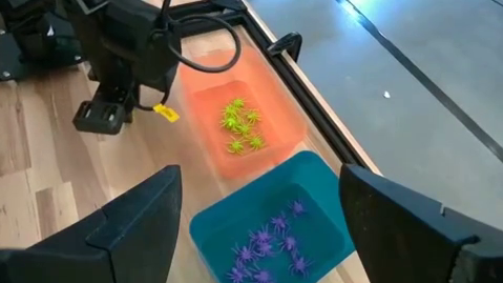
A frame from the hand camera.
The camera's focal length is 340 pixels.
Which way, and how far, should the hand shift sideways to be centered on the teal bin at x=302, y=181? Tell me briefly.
3.3 inches to the right, roughly.
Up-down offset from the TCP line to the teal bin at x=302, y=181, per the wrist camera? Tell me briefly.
7.3 inches down relative to the gripper axis.
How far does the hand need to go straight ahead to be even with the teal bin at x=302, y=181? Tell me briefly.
12.2 inches.
